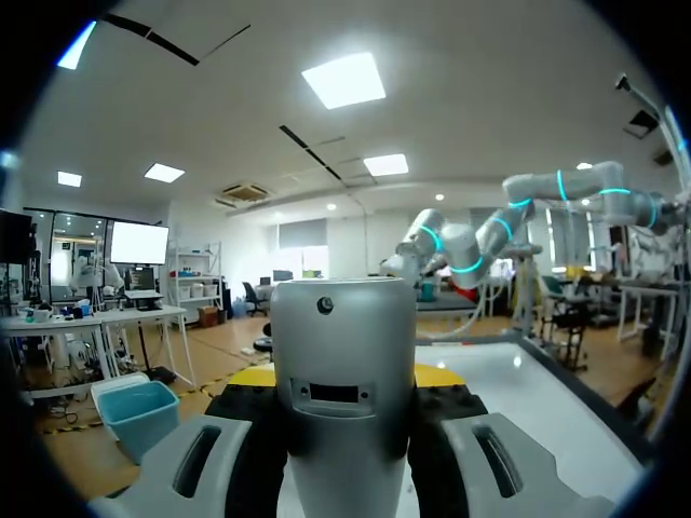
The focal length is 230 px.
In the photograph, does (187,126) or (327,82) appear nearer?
(327,82)

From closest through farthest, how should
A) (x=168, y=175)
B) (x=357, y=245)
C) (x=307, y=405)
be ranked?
(x=307, y=405) → (x=168, y=175) → (x=357, y=245)

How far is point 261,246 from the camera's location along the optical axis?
5843 millimetres

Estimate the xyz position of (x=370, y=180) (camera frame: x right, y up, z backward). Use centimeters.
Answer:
(35.3, 154.4, -388.0)

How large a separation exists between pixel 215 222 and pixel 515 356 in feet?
18.44

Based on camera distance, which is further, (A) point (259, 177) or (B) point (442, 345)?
(A) point (259, 177)

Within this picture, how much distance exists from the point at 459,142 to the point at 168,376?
422.1 centimetres

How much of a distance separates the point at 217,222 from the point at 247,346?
326.5 centimetres

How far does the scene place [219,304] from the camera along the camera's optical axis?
4.38 meters

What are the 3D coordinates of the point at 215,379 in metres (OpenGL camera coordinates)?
(-1.325, -1.098, -1.753)

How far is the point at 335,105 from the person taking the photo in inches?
70.02

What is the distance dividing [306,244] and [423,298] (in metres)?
4.16

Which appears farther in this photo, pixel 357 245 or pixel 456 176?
pixel 357 245

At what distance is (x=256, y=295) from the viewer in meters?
5.43

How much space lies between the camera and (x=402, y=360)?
6.9cm

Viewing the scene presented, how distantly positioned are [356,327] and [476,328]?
3.86m

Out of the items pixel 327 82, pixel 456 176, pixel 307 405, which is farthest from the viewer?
pixel 456 176

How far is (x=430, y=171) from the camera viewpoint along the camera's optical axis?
336.6cm

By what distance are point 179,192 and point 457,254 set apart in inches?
185.03

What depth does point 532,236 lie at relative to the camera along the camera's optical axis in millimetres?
3582

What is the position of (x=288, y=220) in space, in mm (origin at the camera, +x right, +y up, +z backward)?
(-1610, 1202, -5692)

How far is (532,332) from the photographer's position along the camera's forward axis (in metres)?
1.84

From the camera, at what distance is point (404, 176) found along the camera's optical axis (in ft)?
11.99
